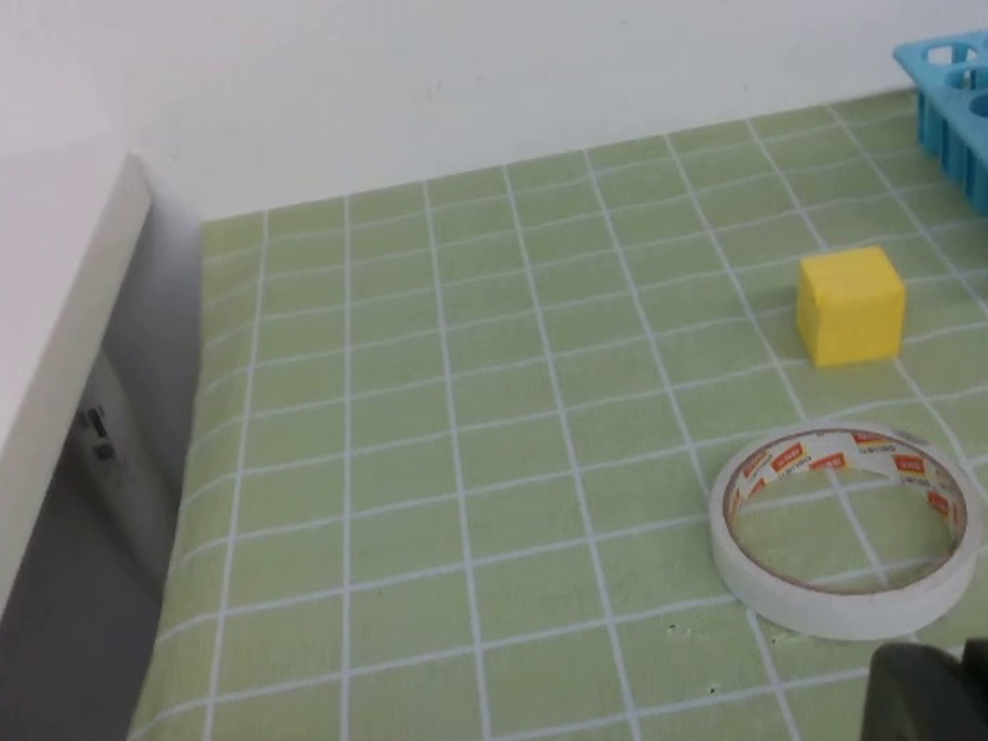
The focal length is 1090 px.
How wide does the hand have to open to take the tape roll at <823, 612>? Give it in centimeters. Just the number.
9.3

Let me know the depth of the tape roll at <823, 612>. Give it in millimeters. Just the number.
375

